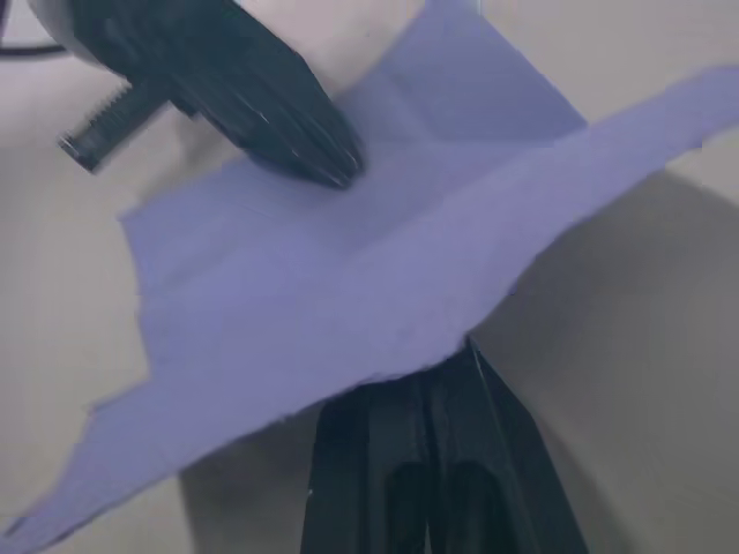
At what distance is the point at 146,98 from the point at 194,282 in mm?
65

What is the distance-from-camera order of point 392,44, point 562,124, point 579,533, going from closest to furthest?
1. point 579,533
2. point 562,124
3. point 392,44

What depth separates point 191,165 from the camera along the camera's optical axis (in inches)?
6.98

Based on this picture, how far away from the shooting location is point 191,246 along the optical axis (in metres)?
0.154

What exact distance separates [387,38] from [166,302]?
12.6 cm

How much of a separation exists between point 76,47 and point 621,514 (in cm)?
19.0

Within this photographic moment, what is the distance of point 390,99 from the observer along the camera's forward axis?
0.157 metres

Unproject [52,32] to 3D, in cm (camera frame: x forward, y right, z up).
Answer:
(14.2, -10.1, 7.7)

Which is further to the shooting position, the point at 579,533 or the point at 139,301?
the point at 139,301

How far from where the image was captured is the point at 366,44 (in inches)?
6.96

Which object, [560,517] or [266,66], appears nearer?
[560,517]

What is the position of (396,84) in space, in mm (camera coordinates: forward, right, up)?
(159, 10, 67)

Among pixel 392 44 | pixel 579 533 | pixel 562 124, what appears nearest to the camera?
pixel 579 533

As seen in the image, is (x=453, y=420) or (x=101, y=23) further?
(x=101, y=23)

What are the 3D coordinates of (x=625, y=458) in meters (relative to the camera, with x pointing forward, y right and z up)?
(0.081, 0.047, -0.034)

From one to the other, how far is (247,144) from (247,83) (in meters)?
0.018

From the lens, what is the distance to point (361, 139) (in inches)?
6.01

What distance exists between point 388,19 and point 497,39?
0.052m

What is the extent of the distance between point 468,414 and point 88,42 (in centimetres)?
15.6

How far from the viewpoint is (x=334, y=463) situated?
0.202 ft

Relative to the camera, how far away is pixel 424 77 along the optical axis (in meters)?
0.155

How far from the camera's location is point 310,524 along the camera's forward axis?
0.056m

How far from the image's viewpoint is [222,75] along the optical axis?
0.137 metres
